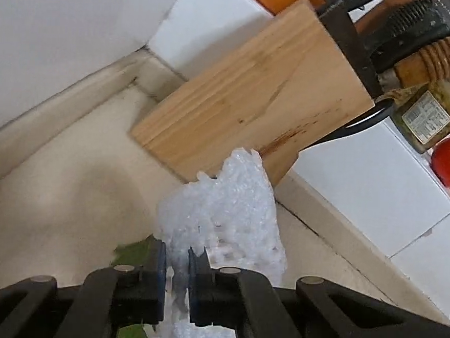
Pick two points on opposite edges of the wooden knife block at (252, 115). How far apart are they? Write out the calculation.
True size ≈ 12.1 cm
Endpoints: (214, 63), (290, 167)
Apparent size = √((290 - 214)² + (167 - 63)²) = 129 px
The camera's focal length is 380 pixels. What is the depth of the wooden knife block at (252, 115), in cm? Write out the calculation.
Depth = focal length · true size / apparent size = 380 · 12.1 / 129 = 35.6 cm
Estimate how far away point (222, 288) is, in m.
0.102
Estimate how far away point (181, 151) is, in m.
0.380
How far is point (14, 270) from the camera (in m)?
0.234
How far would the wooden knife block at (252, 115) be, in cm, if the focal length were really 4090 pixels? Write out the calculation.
Depth = focal length · true size / apparent size = 4090 · 12.1 / 129 = 383.6 cm
